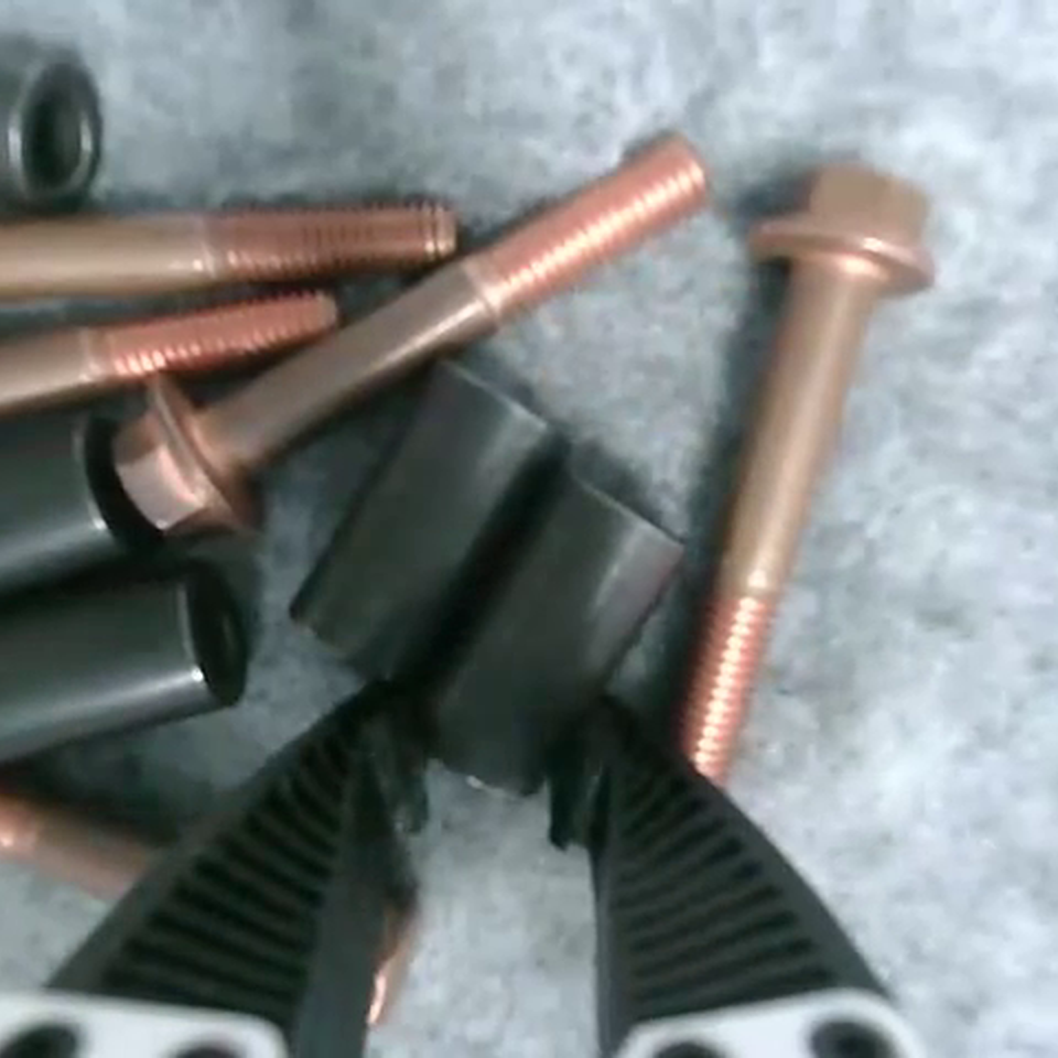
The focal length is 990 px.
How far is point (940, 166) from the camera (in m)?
0.125
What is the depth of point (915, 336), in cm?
12.6
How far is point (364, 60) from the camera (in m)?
0.124
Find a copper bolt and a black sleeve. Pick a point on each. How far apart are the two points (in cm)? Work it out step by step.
Copper bolt: pixel (796, 441), depth ≈ 11.8 cm
Black sleeve: pixel (567, 607), depth ≈ 11.6 cm
Difference in the image plane ≈ 3.4 cm
Depth difference = 11.8 - 11.6 = 0.2 cm
Distance = √(difference in the image plane² + depth difference²) = √(3.4² + 0.2²) = 3.4 cm
